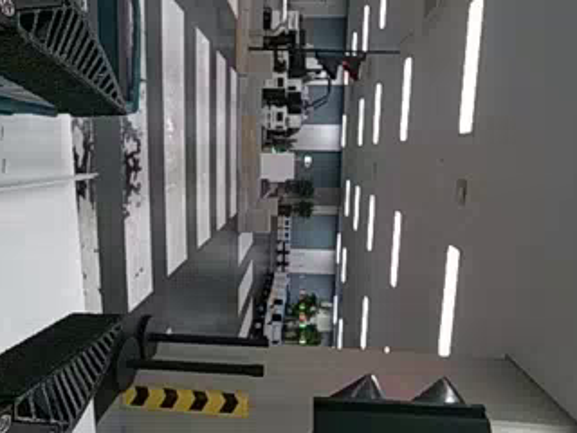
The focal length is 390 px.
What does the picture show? A sideways view of a large indoor space with rows of bright ceiling lights, plants and equipment in the background, and black ridged gripper fingers at the left edge.
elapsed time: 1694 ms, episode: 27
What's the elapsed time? The elapsed time is 1694 ms.
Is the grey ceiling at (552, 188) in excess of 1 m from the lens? Yes.
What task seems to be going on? No clear task can be made out; the gripper doesn't appear to be holding anything.
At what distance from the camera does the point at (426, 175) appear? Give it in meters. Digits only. 5.15
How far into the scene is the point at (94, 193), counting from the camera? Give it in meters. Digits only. 1.99
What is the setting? A large, brightly lit indoor room, like an office or lab
